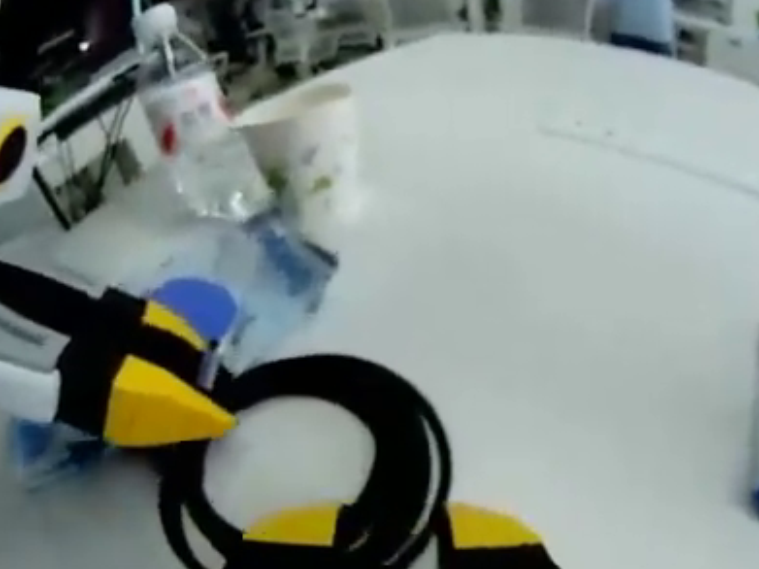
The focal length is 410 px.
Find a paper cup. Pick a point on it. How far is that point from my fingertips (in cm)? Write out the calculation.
Where the fingertips would meet: pixel (417, 491), depth ≈ 12.8 cm
Paper cup: pixel (299, 133), depth ≈ 19.9 cm
Forward = object depth - fingertip depth = 19.9 - 12.8 = 7.1 cm
Right of the fingertips ≈ -5.6 cm
Down from the fingertips ≈ -15.7 cm
Straight-line distance = √(forward² + right² + down²) = √(7.1² + (-5.6)² + (-15.7)²) = 18.1 cm
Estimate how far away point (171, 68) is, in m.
0.220
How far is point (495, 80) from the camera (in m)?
0.445
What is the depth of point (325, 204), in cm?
23.7
